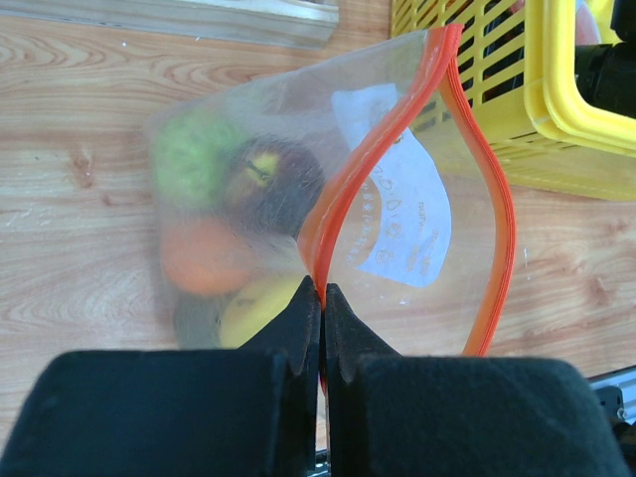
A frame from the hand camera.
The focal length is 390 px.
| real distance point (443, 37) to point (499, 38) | 146 millimeters |
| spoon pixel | No spoon in this image |
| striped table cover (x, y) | Can't see any striped table cover |
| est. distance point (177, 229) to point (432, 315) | 288 millimeters |
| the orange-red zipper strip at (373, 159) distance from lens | 125 millimeters |
